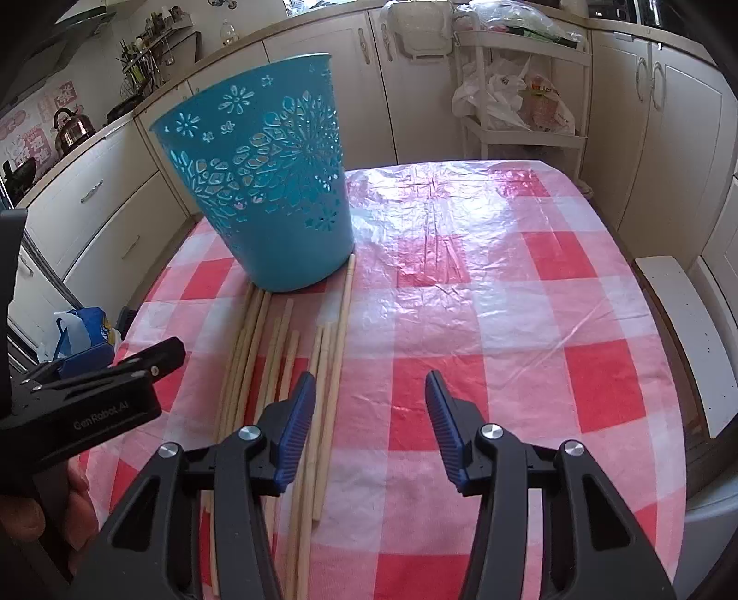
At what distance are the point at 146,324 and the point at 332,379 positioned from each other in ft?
0.760

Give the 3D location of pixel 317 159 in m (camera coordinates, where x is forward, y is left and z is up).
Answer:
(0.159, 0.034, 0.095)

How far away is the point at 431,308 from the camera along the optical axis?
190 millimetres

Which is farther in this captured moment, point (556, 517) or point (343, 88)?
point (343, 88)

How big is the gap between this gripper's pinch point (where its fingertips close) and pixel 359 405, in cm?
3.6

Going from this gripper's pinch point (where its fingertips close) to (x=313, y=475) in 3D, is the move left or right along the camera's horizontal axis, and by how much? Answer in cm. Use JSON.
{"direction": "left", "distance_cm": 3.3}

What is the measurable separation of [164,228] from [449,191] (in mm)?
1434

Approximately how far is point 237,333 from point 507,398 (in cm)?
19.8

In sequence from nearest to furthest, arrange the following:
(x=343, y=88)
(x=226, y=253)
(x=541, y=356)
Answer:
(x=541, y=356), (x=226, y=253), (x=343, y=88)

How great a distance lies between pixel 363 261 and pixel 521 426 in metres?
0.171

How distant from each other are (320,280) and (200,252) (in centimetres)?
18.9

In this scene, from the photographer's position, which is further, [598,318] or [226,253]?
[226,253]

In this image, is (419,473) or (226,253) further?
(226,253)

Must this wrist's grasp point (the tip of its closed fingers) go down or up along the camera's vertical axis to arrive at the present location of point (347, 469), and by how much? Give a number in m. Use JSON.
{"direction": "down", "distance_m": 0.050}

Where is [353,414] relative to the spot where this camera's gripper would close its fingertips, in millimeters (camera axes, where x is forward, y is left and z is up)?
(27, 11, -24)

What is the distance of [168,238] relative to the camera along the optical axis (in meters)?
1.152

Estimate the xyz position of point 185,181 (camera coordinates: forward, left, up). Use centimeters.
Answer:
(14.3, 12.1, 8.3)

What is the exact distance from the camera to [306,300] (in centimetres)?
21.8

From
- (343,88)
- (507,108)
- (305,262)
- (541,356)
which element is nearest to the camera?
(541,356)

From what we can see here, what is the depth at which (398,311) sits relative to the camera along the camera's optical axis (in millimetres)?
195

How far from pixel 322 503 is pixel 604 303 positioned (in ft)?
0.749

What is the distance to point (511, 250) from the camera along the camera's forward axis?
20.8 centimetres

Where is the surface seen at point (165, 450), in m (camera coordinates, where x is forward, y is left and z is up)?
(0.062, 0.063, -0.043)

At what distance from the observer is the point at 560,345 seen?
15.2 cm

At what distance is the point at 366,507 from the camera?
120mm

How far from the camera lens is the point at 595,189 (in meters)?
0.715

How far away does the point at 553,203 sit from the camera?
23.3cm
